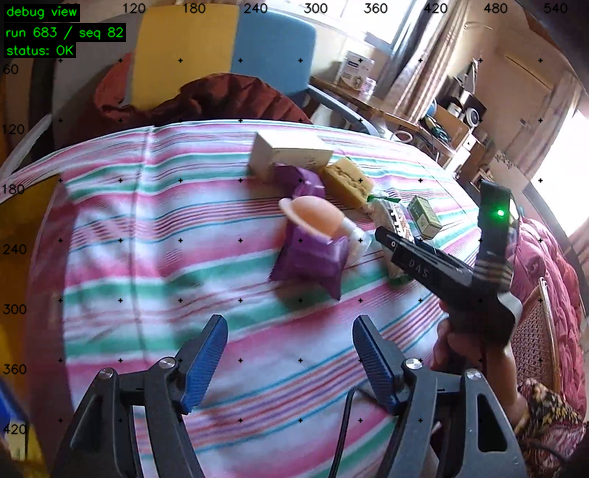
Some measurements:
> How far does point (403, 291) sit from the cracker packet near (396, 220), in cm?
The Euclidean distance from the cracker packet near (396, 220) to point (403, 291) measures 8.2 cm.
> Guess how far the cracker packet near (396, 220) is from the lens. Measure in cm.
Along the camera's viewing axis, the cracker packet near (396, 220) is 24.0 cm out.
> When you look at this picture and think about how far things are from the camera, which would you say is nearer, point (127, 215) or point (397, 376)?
For point (127, 215) versus point (397, 376), closer to the camera is point (397, 376).
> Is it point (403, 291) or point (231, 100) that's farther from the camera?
Between point (403, 291) and point (231, 100), the greater distance from the camera belongs to point (231, 100).
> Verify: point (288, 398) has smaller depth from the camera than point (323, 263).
yes
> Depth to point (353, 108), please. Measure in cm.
The camera is separated from point (353, 108) by 91.3 cm.
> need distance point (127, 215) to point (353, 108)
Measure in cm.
The segment joining point (127, 215) and point (353, 108) has a length of 112.0 cm.
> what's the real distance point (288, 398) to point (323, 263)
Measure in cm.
A string stretched from point (288, 398) to point (323, 263) would measure 10.5 cm.
